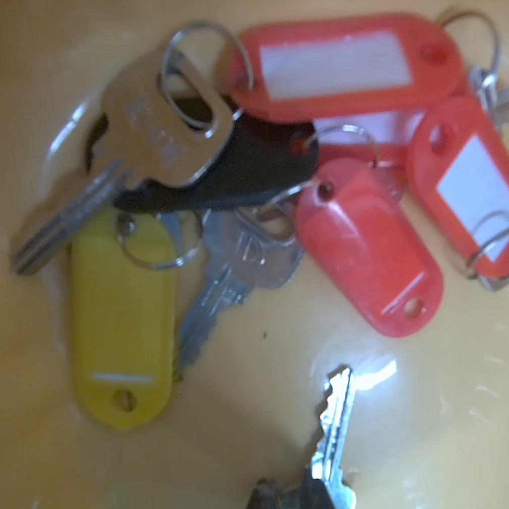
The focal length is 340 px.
[request] Is the red-tagged key at x=356, y=233 too wide to fit between the fingers when they open to 0.01 m? (yes/no)
[reply] Yes
[request] For a robot that picked up the red-tagged key at x=356, y=233, which way would it carry it to reach the yellow-tagged key at x=124, y=311, left or right in the frame?
[reply] Left
[request] Which direction, right or left, would a robot push the black-tagged key at x=262, y=164 to get it to the red-tagged key at x=356, y=233?
[reply] Right
[request] In the picture, does the path from the red-tagged key at x=356, y=233 to the yellow-tagged key at x=124, y=311 go down or up?
[reply] Down
